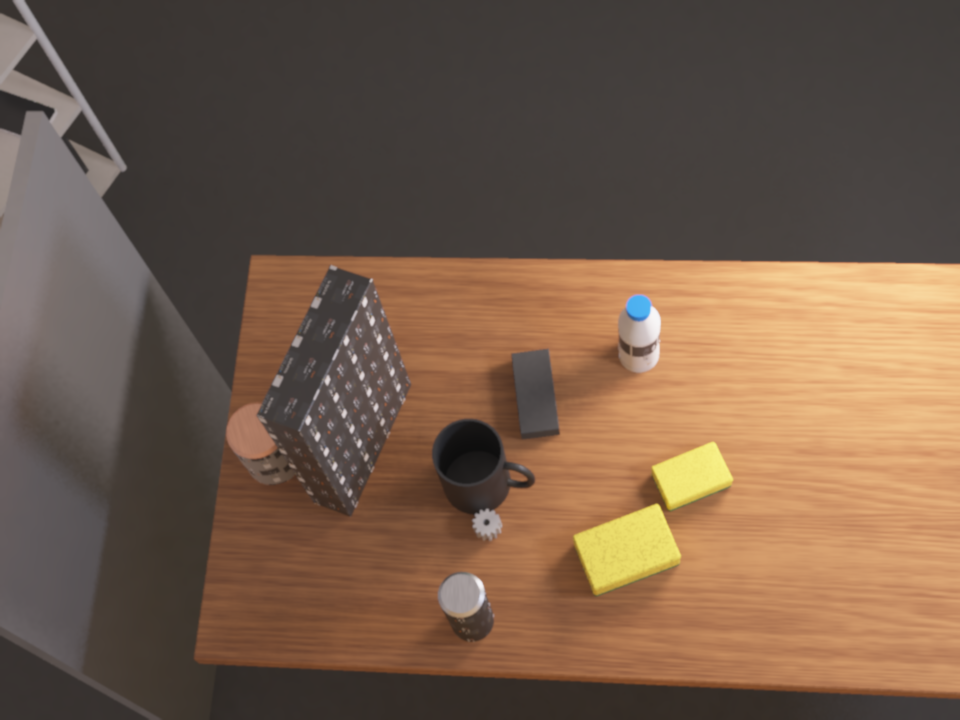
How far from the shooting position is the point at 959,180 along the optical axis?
2.692 meters

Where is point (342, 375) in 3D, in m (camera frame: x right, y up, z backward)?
(-0.154, -0.017, -1.634)

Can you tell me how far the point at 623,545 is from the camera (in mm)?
1758

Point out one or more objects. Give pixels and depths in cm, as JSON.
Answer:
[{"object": "sponge", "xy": [691, 476], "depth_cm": 179.3}, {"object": "box", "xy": [337, 391], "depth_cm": 163.5}]

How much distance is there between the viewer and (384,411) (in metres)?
1.831

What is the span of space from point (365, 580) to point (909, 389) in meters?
0.723

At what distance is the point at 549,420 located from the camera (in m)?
1.843

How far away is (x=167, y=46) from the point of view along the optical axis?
2.991 metres

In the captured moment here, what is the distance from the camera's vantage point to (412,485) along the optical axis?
6.073ft

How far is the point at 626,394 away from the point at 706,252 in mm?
878

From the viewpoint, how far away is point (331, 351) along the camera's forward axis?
1593 millimetres

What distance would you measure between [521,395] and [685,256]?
917 millimetres

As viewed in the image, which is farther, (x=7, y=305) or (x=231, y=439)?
(x=231, y=439)

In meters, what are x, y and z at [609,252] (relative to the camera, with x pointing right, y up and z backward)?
(0.240, 0.199, -2.703)

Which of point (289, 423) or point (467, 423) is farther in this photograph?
point (467, 423)

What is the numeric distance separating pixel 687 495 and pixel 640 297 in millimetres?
250

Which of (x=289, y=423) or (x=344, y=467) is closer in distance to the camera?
(x=289, y=423)

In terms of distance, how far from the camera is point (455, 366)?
1.911 m
